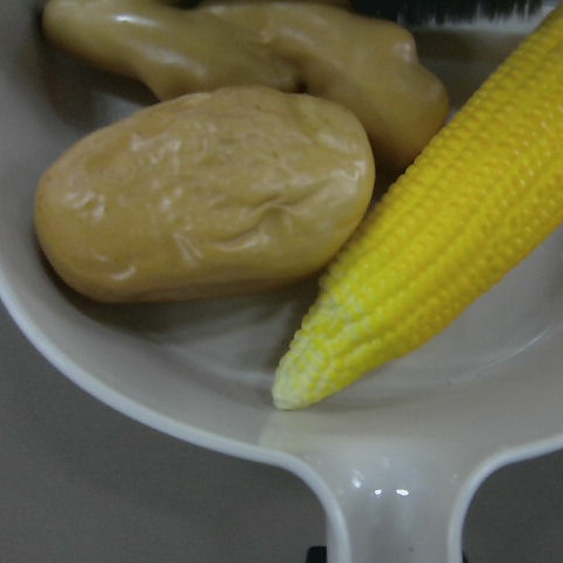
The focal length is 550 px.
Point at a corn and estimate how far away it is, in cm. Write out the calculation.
Pixel: (536, 139)
Opposite edges: (425, 148), (534, 248)
Span in pixels = √((534 − 425)² + (248 − 148)²) = 148 px
Real span ≈ 4.7 cm
Depth = focal length × real span ÷ span in pixels = 550 × 4.7 ÷ 148 = 17.5 cm
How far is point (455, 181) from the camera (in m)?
0.167
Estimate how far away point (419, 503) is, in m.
0.135
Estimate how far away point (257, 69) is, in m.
0.177
